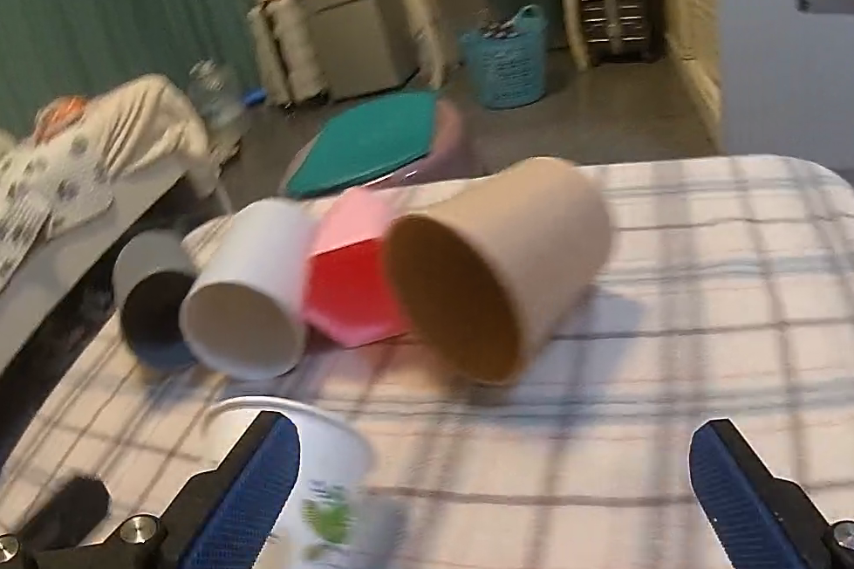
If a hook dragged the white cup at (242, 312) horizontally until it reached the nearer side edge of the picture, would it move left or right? Left.
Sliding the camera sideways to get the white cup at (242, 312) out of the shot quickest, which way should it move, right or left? Right.
